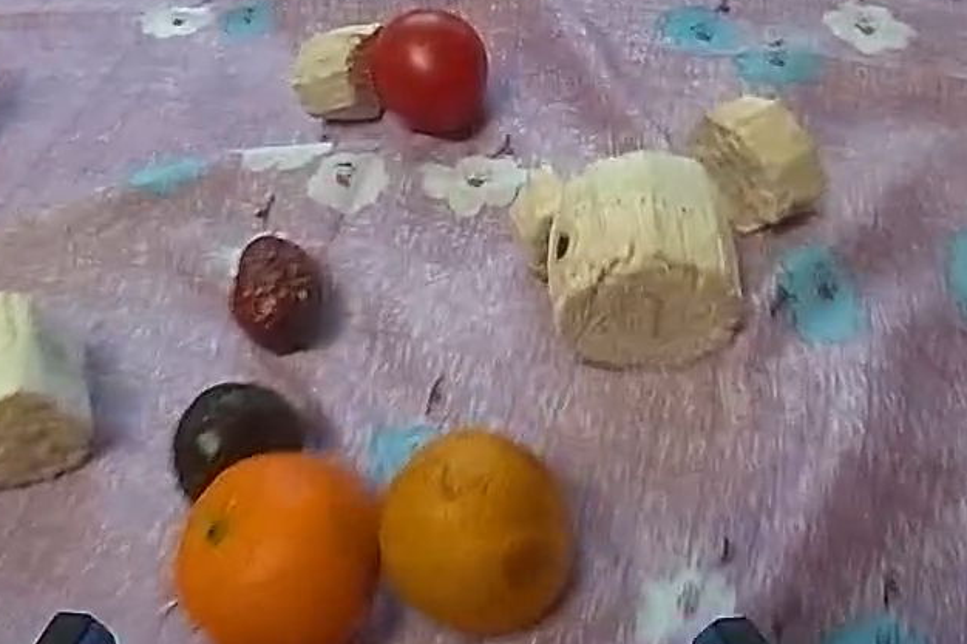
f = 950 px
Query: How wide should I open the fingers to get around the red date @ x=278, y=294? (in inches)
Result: About 0.8 inches
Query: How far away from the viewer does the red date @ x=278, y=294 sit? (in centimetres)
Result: About 18.9 centimetres
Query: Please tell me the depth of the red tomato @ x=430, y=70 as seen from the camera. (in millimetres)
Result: About 216 millimetres
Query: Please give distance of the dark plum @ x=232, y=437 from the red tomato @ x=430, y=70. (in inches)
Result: About 4.1 inches
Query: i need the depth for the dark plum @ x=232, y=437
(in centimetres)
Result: About 16.5 centimetres
